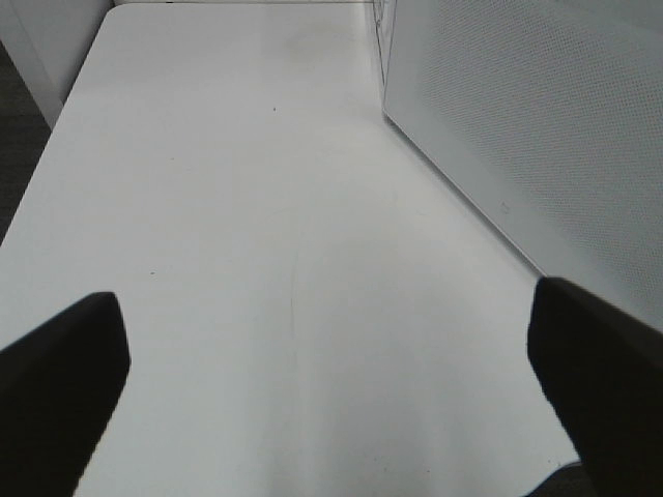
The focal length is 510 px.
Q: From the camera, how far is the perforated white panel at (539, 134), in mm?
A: The camera is 360 millimetres from the perforated white panel at (539, 134).
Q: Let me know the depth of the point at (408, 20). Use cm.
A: That's 45.2 centimetres.
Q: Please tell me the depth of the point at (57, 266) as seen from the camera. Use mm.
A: Around 437 millimetres.
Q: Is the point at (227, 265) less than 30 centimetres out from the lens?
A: no
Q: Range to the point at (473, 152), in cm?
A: The point at (473, 152) sits about 43.5 centimetres away.
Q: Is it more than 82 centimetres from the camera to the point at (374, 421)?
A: no
